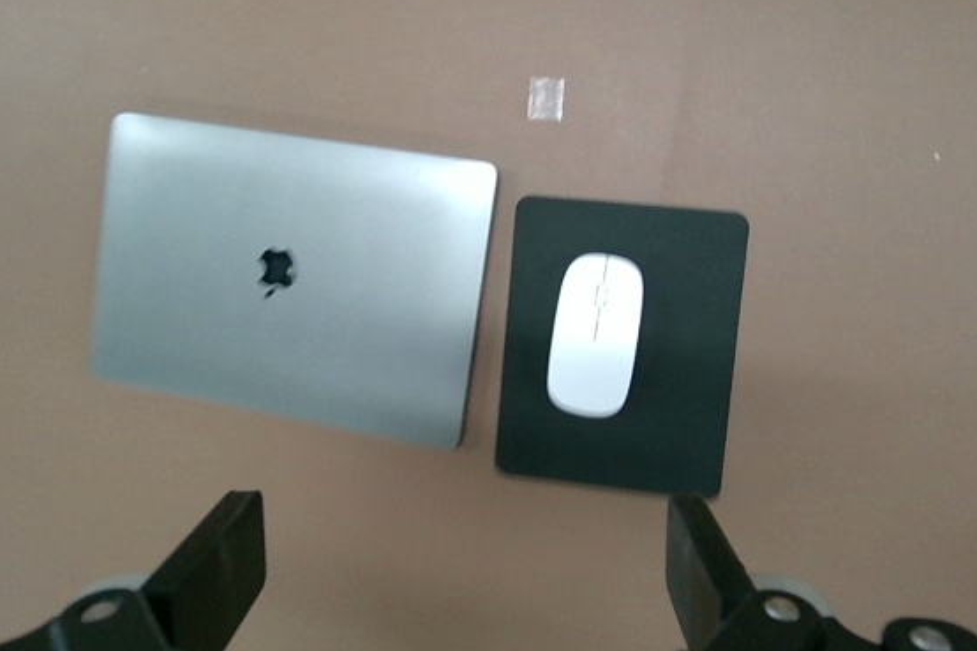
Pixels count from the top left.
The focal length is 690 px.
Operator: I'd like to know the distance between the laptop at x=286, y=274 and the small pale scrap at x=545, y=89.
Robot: 235 mm.
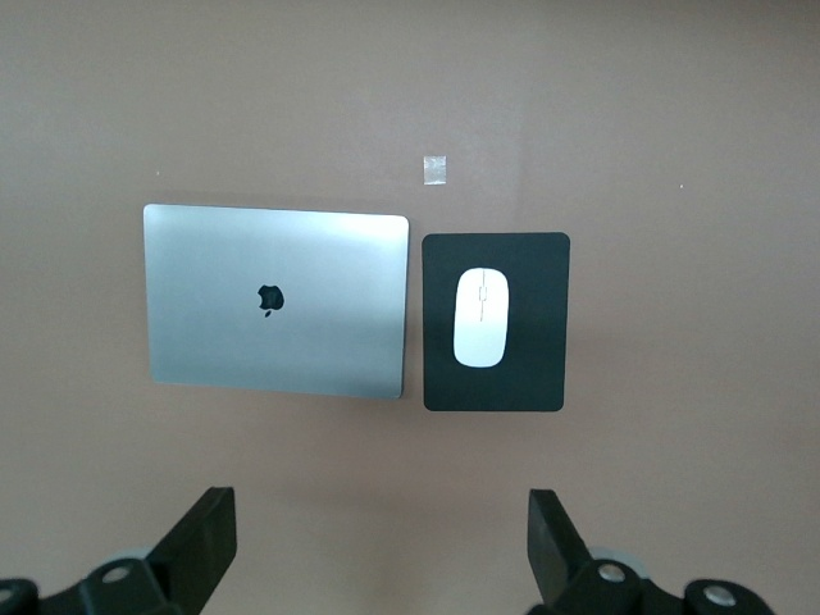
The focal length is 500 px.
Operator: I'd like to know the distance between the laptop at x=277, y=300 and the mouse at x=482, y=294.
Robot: 234 mm.
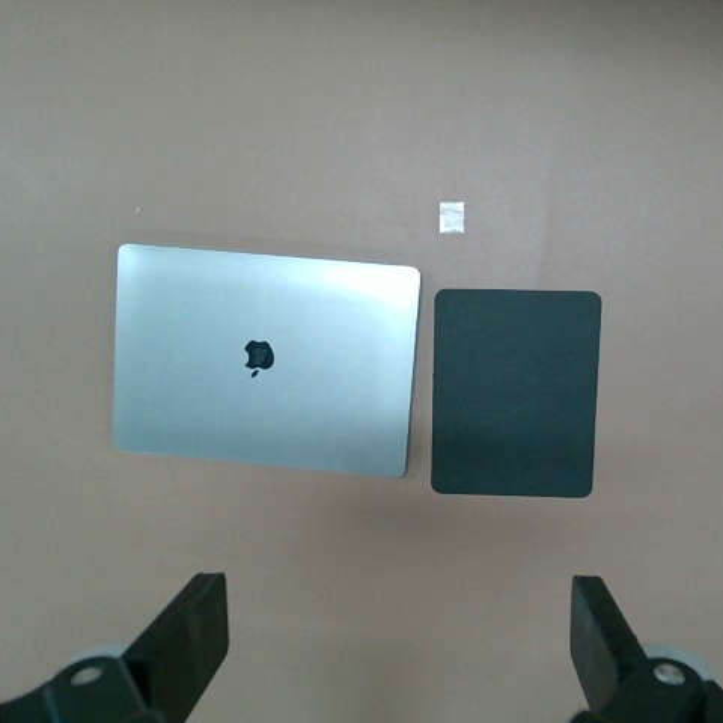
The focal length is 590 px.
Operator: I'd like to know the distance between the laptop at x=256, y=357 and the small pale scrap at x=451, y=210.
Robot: 242 mm.
